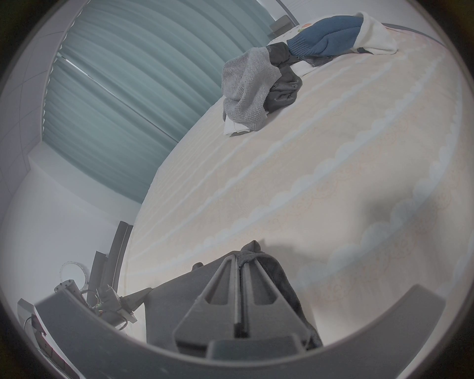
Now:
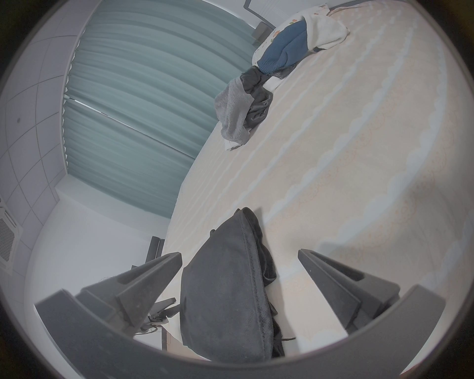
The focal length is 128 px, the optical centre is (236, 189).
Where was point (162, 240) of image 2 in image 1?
[130, 226]
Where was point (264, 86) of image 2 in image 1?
[292, 67]
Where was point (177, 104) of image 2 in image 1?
[170, 79]
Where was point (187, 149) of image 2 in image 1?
[172, 131]
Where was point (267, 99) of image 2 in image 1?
[295, 81]
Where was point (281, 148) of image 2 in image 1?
[339, 148]
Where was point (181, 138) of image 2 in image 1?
[168, 117]
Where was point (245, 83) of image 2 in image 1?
[272, 54]
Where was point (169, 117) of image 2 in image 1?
[159, 91]
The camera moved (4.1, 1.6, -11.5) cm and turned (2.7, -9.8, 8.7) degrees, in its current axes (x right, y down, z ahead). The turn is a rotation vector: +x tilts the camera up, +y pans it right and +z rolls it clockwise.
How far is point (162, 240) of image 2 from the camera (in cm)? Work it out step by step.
Match in image 1: (130, 226)
Lens distortion: too large to triangulate
Estimated depth ≈ 220.3 cm
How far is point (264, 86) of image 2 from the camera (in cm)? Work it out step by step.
Match in image 1: (292, 67)
Lens distortion: too large to triangulate
Estimated depth ≈ 33.5 cm
